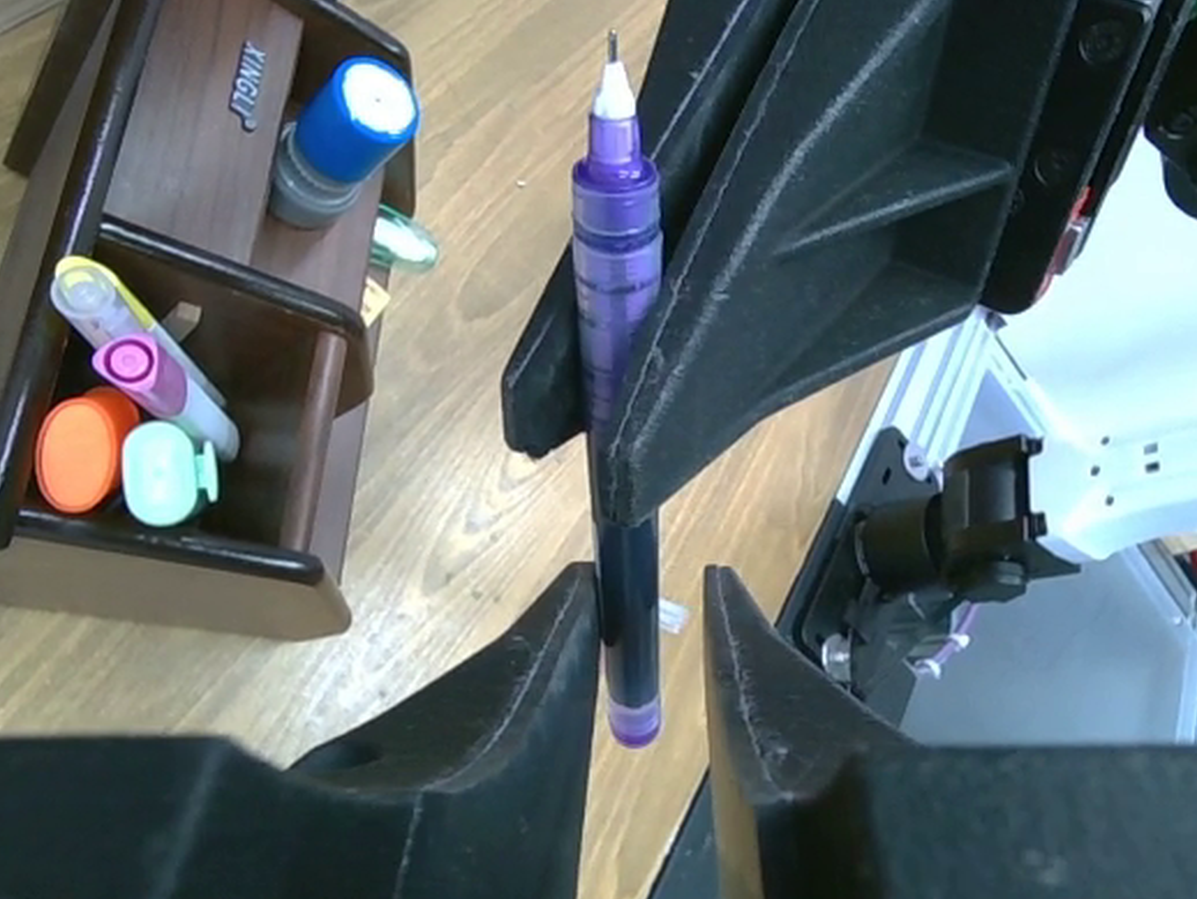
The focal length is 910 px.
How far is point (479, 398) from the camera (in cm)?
44.8
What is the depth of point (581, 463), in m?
0.480
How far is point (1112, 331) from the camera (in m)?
0.782
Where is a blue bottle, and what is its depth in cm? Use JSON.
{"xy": [350, 130], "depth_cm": 26.6}
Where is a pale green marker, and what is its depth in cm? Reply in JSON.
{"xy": [169, 472], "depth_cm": 20.1}
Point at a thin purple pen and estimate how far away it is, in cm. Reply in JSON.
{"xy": [611, 250], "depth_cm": 9.9}
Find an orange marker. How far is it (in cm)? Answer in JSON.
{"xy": [84, 454], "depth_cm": 20.3}
